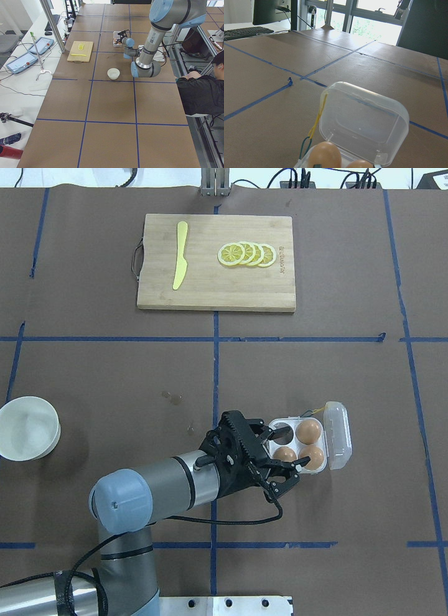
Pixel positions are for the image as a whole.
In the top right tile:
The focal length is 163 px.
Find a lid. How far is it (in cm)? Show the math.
Pixel: (364, 122)
Opposite edges: (320, 108), (404, 139)
Size in the image = √((404 - 320)² + (139 - 108)²) = 90 px
Real size ≈ 11.1 cm
Depth = focal length · real size / size in the image = 163 · 11.1 / 90 = 20.1 cm
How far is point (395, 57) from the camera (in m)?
0.851
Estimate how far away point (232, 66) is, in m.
0.482
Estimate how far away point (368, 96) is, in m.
0.181
